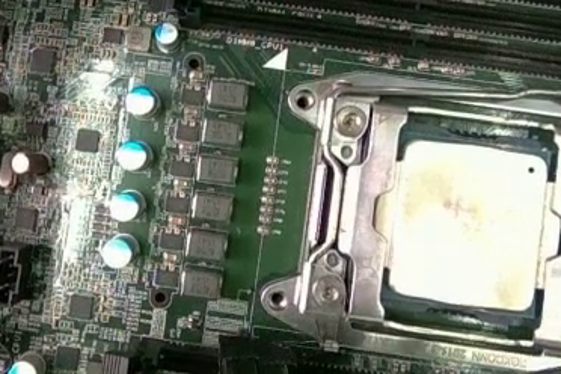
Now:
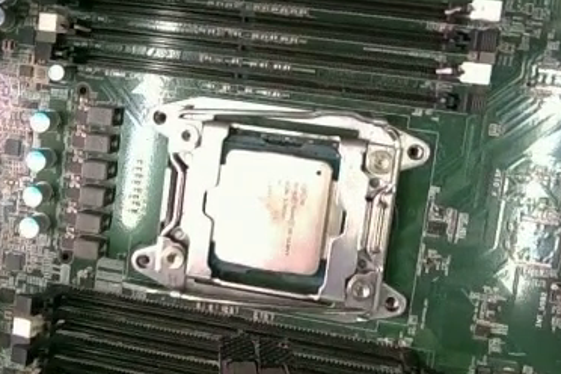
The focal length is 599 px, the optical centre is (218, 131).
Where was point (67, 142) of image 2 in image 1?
[169, 134]
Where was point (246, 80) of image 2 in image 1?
[419, 53]
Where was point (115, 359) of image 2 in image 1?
out of view
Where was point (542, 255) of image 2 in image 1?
out of view
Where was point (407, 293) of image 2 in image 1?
out of view
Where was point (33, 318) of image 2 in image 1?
out of view
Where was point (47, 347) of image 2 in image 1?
out of view
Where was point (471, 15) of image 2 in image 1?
out of view
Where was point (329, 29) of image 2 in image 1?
out of view
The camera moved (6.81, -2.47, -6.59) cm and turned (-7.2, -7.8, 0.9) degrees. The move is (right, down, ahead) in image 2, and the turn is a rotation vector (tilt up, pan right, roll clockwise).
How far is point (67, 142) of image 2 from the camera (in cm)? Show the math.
Match in image 1: (169, 134)
Lens distortion: small
With the camera's turn undone = (169, 134) rotated by (7.2, 7.8, -0.9) degrees = (250, 58)
Disparity in x = 250 - 67 = 183 px
Pixels from centre = 250 - 218 = 32 px
Depth = (focal length · move right - pixels from centre · move ahead) / disparity = (599 · 6.81 - 32 · (-6.59)) / 183 = (4079.19 - (-210.88)) / 183 = 4290.07 / 183 = 23.4 cm
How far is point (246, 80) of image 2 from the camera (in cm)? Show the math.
Match in image 1: (419, 53)
Lens distortion: small
With the camera's turn undone = (419, 53) rotated by (7.2, 7.8, -0.9) degrees = (520, -37)
Disparity in x = 520 - 246 = 274 px
Pixels from centre = 520 - 218 = 302 px
Depth = (focal length · move right - pixels from centre · move ahead) / disparity = (599 · 6.81 - 302 · (-6.59)) / 274 = (4079.19 - (-1990.18)) / 274 = 6069.37 / 274 = 22.2 cm
